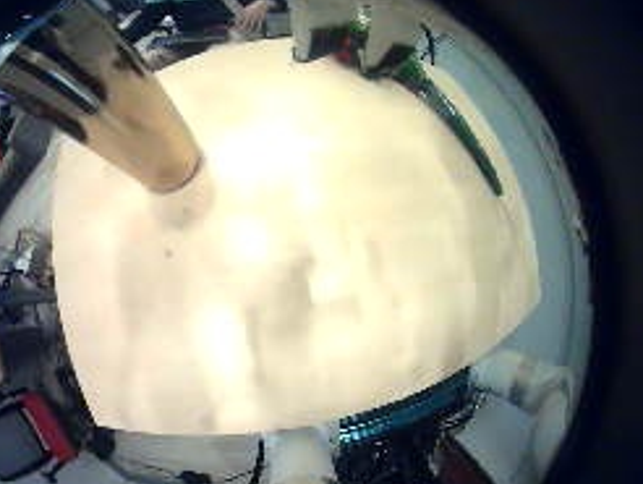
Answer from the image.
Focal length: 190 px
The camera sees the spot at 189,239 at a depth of 9 inches.
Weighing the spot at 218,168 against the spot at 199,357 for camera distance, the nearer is the spot at 199,357.
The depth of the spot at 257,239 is 10 inches.
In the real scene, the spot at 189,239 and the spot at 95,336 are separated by 10 inches, point to point.
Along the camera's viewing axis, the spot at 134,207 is 8 inches out.
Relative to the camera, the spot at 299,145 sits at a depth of 12 inches.
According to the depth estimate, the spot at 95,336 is 6 inches from the camera.
